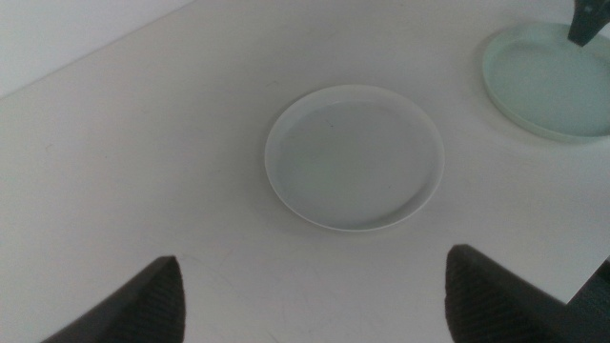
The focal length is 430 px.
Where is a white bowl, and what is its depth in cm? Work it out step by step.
Location: (355, 156)
Opposite edges: (264, 158), (444, 158)
Apparent span = 444 - 264 = 180 px
Real span ≈ 19.1 cm
Distance from the camera = focal length * real span / apparent span = 430 * 19.1 / 180 = 45.6 cm
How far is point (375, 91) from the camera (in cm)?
51.5
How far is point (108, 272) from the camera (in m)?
0.413
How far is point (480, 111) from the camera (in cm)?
50.5
